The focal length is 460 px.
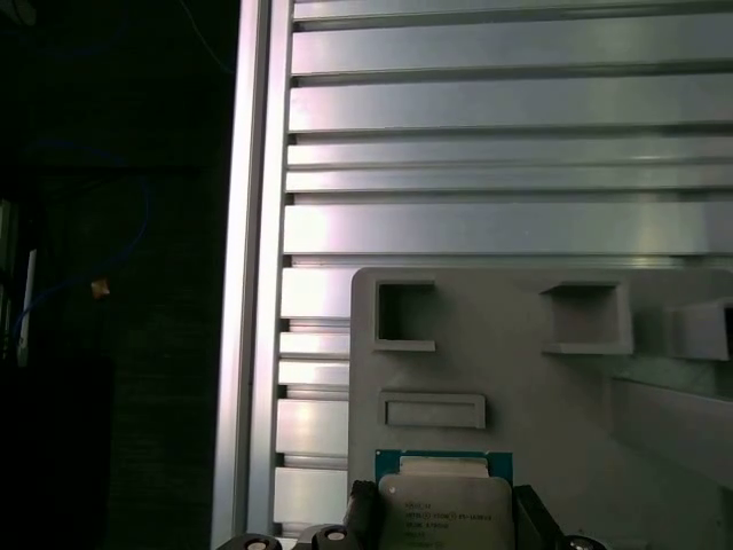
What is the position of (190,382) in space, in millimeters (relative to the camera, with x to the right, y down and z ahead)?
(-464, 264, 1190)

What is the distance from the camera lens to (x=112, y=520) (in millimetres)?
1166

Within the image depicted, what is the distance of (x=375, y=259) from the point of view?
27.6 centimetres

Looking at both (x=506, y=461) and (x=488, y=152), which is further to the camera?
(x=488, y=152)

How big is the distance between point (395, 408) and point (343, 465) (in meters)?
0.047

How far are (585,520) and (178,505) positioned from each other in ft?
3.878

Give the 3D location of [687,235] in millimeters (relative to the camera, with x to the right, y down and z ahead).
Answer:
(191, -28, 268)

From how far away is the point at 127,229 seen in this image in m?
1.230

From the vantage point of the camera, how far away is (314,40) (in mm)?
291

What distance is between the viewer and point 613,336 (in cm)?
24.5

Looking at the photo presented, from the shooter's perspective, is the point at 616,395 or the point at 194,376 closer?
the point at 616,395

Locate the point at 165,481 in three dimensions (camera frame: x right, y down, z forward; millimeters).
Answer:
(-525, 520, 1171)

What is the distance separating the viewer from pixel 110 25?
1.295 meters

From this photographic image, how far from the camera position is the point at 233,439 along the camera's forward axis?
26.4 cm

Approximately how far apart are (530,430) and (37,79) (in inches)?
63.72

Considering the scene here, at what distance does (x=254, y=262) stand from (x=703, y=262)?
0.270m

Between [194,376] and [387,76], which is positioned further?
[194,376]

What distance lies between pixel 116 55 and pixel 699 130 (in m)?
1.475

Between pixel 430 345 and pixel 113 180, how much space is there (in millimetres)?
1275

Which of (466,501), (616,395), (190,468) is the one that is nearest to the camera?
(466,501)

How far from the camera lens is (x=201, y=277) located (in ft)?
3.971

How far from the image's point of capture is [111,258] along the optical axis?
1.226m

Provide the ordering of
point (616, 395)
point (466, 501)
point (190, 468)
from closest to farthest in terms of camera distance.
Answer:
point (466, 501)
point (616, 395)
point (190, 468)
